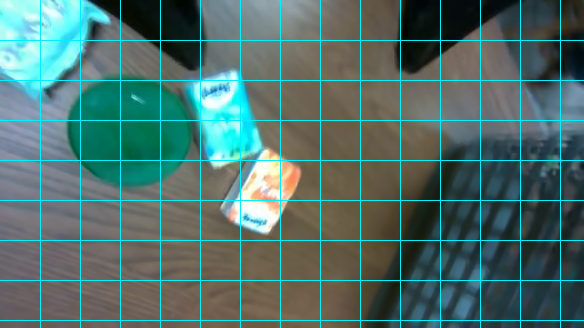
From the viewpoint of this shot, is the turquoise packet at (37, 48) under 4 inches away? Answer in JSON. {"result": false}
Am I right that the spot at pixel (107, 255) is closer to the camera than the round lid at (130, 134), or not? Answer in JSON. {"result": false}
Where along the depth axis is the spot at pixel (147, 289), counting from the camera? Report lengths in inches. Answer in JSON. {"result_in": 10.8}
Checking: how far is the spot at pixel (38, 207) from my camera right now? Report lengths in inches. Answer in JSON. {"result_in": 8.9}
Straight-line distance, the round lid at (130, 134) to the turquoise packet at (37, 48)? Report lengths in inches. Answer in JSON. {"result_in": 3.7}
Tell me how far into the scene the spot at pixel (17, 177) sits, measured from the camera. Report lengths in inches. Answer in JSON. {"result_in": 8.5}
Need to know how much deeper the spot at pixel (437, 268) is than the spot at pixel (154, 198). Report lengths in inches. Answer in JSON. {"result_in": 4.2}
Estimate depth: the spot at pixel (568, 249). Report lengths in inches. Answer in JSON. {"result_in": 10.7}
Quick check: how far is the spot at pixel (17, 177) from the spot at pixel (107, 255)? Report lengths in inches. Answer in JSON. {"result_in": 3.5}
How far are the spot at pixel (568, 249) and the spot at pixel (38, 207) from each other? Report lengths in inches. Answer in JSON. {"result_in": 18.0}
